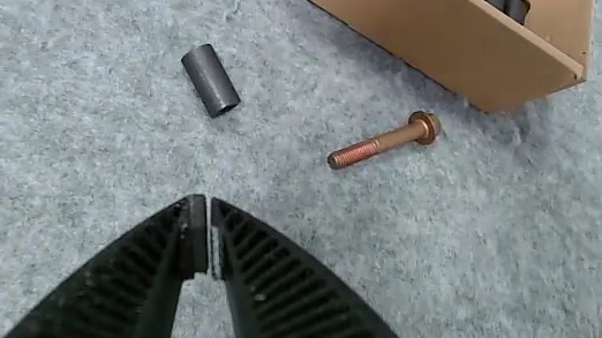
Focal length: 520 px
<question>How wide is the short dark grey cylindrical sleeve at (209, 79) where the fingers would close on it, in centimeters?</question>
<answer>1.6</answer>
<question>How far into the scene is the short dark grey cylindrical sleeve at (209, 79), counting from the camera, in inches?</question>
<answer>10.0</answer>
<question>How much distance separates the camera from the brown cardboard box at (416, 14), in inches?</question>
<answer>10.9</answer>
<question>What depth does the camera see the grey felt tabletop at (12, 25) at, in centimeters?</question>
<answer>24.7</answer>
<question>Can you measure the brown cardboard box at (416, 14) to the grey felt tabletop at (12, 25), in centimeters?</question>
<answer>20.3</answer>
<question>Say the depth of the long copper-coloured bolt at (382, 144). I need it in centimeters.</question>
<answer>27.8</answer>
